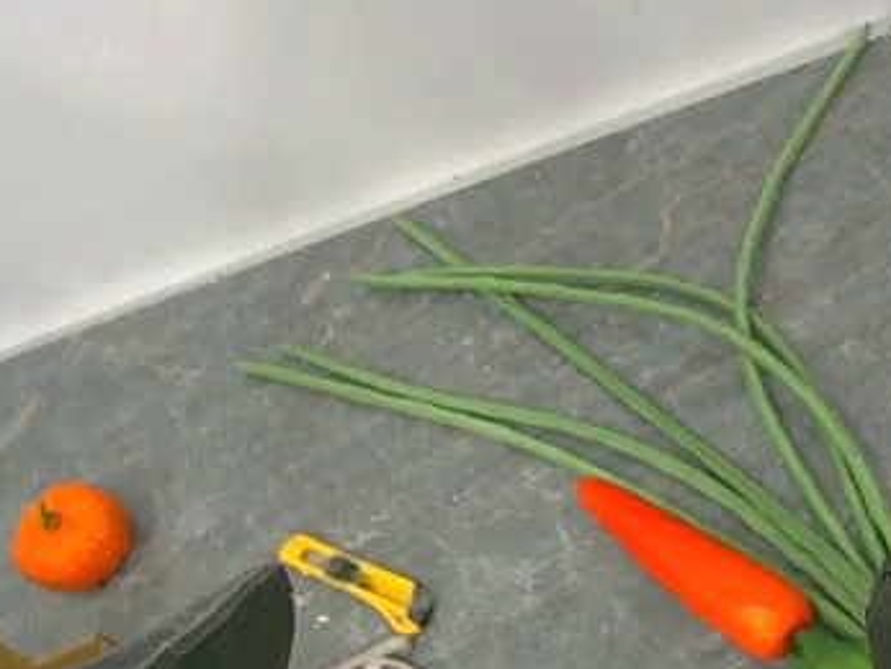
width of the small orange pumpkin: 7.6 centimetres
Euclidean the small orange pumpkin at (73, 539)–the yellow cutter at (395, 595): 24.0 centimetres
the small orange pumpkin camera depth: 69.0 centimetres
